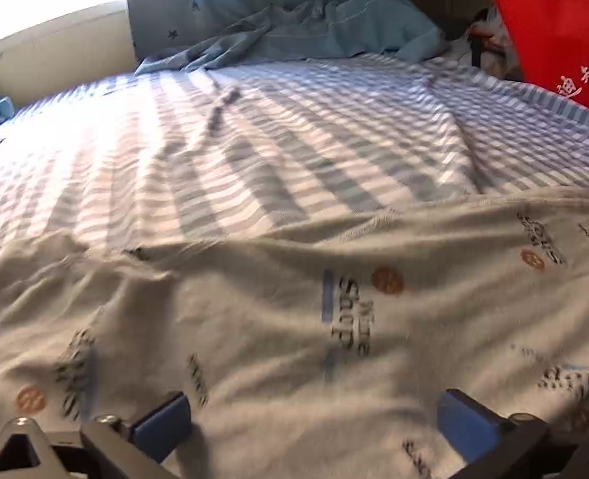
- Along the viewing direction, how far away is the point at (119, 451)? (in cm) Number only.
= 7.1
- Looking at this photo, is the point at (354, 187) or the point at (313, 472) farther from where the picture was taken?
= point at (354, 187)
- Would you say the point at (443, 271) sits under 47 cm away from the camera?
= yes
- Say the depth of the point at (17, 71). (in cm) Number only.
= 100.2
- Find the depth of the point at (586, 271). (in cm) Number only.
= 20.1
